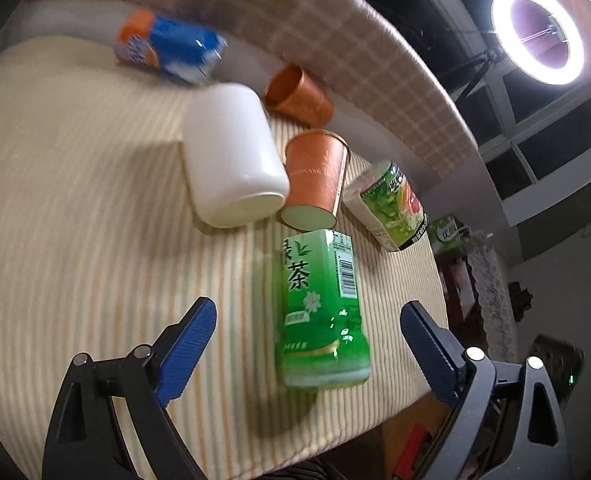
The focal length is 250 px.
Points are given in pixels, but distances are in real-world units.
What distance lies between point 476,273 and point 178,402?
1.310 m

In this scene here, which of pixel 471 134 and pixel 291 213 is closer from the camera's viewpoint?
pixel 291 213

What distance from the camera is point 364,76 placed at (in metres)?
0.288

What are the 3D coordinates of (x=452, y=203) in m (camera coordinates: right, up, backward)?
(0.513, 0.120, -0.684)

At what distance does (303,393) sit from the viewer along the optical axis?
18.3cm

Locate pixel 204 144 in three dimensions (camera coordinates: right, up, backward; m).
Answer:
(-0.063, 0.065, -0.151)

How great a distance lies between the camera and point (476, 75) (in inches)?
13.29

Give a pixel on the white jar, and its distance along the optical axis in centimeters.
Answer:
[231,154], 14.8 centimeters

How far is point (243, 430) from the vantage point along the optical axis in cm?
14.0

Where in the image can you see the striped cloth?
(85, 222)

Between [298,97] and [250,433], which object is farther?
[298,97]

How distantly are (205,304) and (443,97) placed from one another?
17.75 inches

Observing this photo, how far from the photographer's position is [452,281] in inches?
26.36

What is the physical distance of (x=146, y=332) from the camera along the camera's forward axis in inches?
5.20

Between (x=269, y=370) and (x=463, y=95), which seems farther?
(x=463, y=95)

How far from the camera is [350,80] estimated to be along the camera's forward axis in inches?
11.70

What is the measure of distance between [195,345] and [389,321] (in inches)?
10.63

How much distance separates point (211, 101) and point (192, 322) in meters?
0.151

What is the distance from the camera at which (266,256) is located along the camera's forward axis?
21.5 cm
